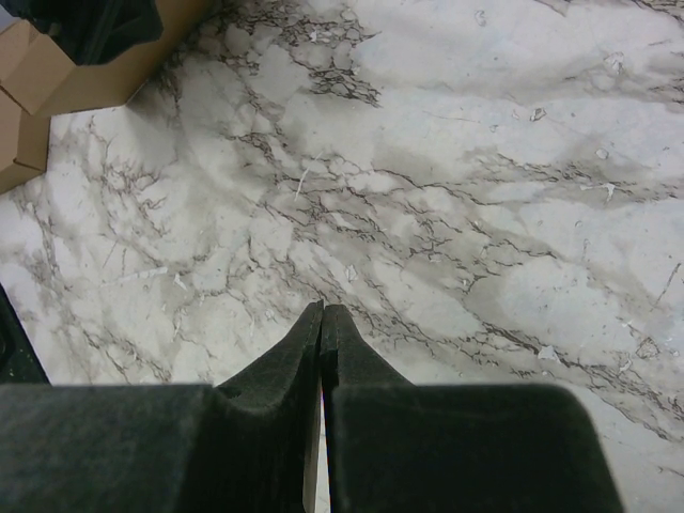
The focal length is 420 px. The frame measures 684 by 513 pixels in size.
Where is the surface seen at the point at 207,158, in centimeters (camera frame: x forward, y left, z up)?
(35.6, 11.6, 8.5)

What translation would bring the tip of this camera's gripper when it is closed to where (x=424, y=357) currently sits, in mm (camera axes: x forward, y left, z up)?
(95, -54, -39)

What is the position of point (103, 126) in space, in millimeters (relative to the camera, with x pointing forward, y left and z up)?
(439, 254, 139)

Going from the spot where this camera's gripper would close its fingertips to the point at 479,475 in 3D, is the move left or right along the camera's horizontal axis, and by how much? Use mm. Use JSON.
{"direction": "right", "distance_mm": 16}

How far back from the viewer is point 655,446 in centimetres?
18.9

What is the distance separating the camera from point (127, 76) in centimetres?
37.4

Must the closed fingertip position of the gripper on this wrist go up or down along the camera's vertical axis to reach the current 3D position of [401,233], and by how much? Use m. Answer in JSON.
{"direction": "up", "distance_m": 0.034}

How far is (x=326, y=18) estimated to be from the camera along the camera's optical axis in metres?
0.325

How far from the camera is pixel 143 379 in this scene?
13.58 inches

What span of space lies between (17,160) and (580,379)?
0.556m

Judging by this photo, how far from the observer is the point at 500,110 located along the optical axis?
0.819 ft

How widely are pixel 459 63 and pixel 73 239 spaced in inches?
15.77

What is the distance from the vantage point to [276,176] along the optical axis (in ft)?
1.045

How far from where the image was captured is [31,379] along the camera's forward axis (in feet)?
1.374

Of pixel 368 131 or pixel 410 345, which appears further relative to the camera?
pixel 368 131

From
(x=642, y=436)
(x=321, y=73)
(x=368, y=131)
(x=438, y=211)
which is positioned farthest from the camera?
(x=321, y=73)

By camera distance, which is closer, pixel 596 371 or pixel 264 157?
pixel 596 371

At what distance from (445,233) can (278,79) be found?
191 mm

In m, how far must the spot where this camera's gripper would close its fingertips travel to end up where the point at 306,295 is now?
0.140

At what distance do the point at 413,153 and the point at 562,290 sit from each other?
121mm

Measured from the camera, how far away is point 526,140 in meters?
0.240

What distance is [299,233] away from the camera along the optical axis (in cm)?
30.0

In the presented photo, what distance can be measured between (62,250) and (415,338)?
386 mm

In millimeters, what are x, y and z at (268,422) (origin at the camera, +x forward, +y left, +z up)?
(45, 8, -18)

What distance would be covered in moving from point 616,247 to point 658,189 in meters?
0.035

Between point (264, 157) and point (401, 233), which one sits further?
point (264, 157)

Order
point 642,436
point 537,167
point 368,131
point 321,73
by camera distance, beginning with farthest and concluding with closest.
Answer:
1. point 321,73
2. point 368,131
3. point 537,167
4. point 642,436
